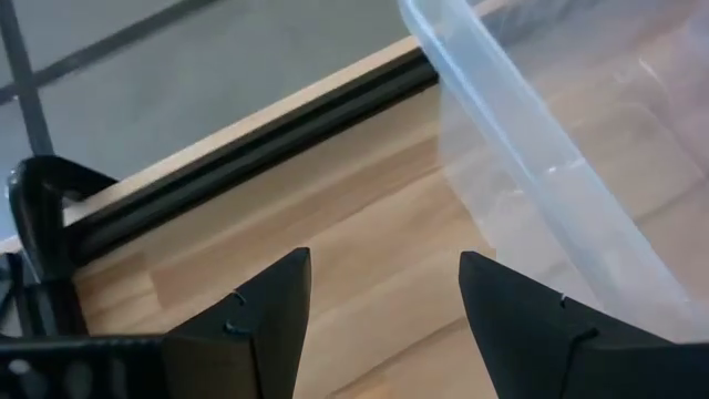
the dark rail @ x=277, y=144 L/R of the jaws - Left
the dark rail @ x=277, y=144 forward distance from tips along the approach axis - 0.150 metres
